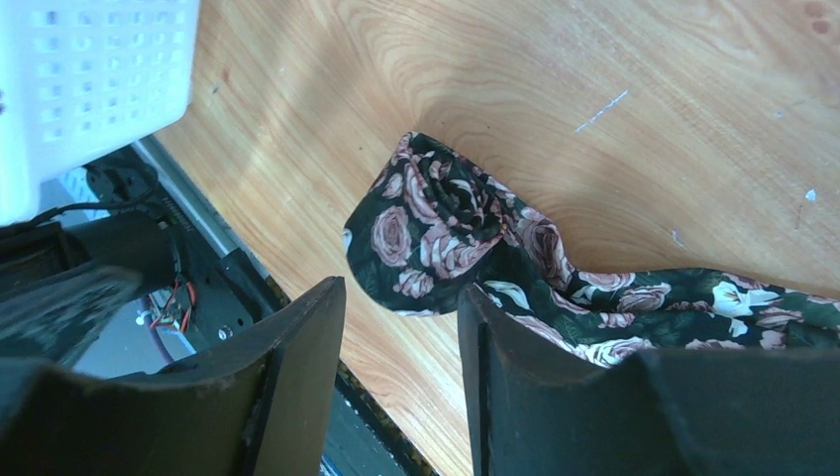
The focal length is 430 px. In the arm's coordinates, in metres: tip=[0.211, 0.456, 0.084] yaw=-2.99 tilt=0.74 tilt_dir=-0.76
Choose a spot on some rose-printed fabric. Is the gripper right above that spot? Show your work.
Rose-printed fabric: at (445, 232)
Spot straight below the gripper: (422, 270)
Offset right in the picture ≈ 0.006 m
Offset up in the picture ≈ 0.014 m
Picture right, in the arm's axes = (cos(yaw), sin(yaw)) = (cos(-2.99), sin(-2.99)) = (-0.989, -0.151)
Picture up, in the arm's axes = (-sin(yaw), cos(yaw)) = (0.151, -0.989)
Move = offset right × picture right + offset up × picture up = 0.006 × (-0.989, -0.151) + 0.014 × (0.151, -0.989) = (-0.004, -0.015) m
Goal = tip + move = (0.211, 0.456) + (-0.004, -0.015) = (0.207, 0.441) m
Distance to move = √((-0.004)² + (-0.015)²) = 0.016 m
Lined up (within 0.02 m)? 0.016 < 0.02, so yes
